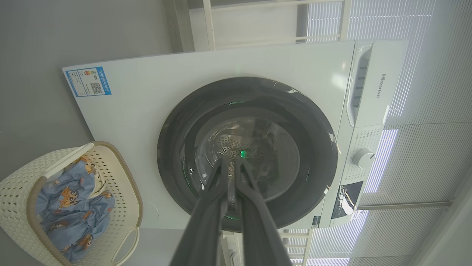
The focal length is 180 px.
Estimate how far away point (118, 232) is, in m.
0.507
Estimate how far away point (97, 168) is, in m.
0.458
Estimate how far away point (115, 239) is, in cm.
49.0
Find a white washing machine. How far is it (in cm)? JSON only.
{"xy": [281, 105], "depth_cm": 42.7}
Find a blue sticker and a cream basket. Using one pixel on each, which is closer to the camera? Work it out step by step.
Blue sticker: pixel (87, 78), depth ≈ 44.6 cm
Cream basket: pixel (115, 172), depth ≈ 49.7 cm
Comparison: 44.6 < 49.7
Closer: blue sticker
